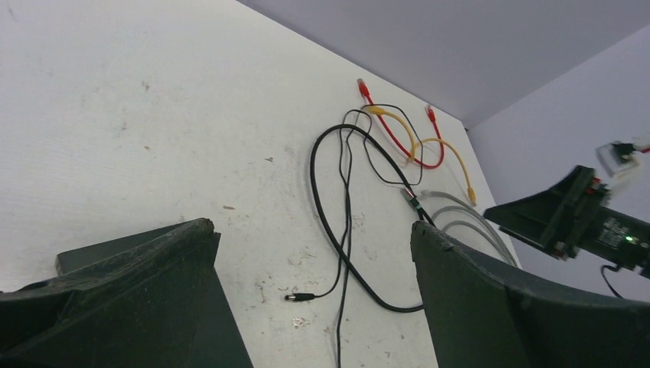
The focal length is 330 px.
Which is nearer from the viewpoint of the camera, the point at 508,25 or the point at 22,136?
the point at 22,136

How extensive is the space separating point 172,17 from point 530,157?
0.839 meters

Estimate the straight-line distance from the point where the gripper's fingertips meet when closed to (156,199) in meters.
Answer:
0.214

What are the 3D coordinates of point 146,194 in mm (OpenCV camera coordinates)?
(-161, 6, 299)

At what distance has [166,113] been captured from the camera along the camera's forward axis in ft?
1.144

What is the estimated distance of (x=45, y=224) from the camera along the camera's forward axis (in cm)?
24.4

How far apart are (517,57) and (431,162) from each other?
12.27 inches

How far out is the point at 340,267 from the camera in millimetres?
407

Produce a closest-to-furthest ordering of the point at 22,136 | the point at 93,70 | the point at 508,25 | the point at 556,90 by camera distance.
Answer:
the point at 22,136 < the point at 93,70 < the point at 508,25 < the point at 556,90

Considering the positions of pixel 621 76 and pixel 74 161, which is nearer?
pixel 74 161

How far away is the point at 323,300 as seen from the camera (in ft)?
1.217

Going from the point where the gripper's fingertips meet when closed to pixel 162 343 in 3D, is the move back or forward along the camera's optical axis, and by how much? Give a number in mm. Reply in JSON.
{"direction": "back", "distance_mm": 49}

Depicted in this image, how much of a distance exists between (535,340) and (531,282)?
0.073ft

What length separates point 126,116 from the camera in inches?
12.55

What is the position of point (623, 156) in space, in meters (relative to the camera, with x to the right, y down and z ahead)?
(0.352, -0.037, 0.384)

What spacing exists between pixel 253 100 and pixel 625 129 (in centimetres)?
77.9

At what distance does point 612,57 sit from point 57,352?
102.0 cm

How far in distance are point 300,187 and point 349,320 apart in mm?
170

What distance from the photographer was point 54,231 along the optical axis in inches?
9.67

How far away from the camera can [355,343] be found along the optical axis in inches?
14.73

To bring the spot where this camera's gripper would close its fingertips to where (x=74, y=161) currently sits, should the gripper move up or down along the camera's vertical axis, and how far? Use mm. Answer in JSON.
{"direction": "up", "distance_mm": 39}

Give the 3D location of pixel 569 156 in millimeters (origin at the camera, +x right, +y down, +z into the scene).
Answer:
(576, -75, 768)

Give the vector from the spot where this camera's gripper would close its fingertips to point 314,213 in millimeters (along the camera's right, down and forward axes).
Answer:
(-6, 15, 271)

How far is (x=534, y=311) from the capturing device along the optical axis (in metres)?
0.060

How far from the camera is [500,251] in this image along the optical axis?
2.353 feet

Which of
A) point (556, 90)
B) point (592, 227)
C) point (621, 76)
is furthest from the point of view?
point (556, 90)

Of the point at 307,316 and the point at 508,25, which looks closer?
the point at 307,316
